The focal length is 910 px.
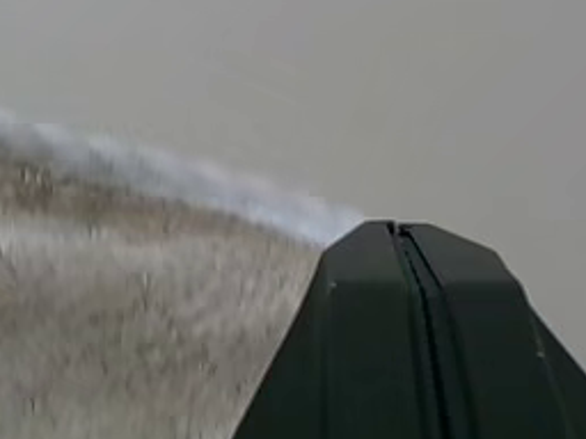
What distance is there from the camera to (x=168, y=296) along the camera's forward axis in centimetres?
10.6

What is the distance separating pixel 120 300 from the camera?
10.5 centimetres

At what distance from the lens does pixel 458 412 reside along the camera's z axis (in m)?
0.07

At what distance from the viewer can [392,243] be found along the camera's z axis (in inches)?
3.35

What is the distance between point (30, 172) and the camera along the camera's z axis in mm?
117

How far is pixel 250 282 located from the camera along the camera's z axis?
0.11 metres

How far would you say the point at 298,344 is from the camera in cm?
7.0
